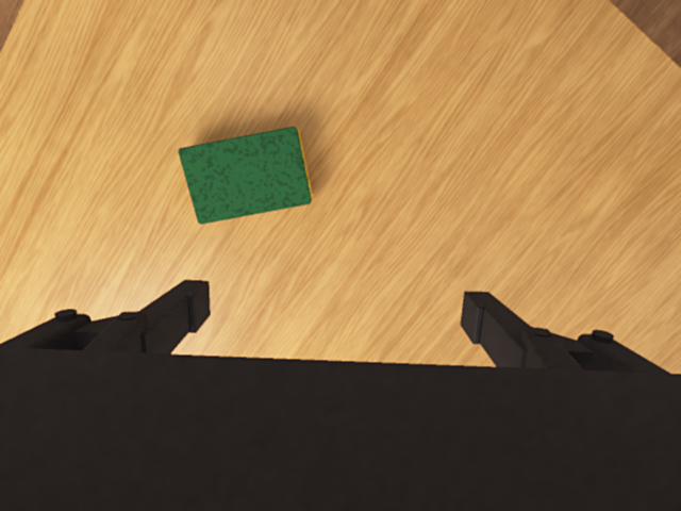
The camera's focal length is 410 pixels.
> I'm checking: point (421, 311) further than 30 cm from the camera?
yes
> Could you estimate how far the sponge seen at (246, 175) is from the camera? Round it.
about 34 cm
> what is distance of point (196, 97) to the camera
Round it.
about 35 cm
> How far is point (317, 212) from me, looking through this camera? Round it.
about 38 cm
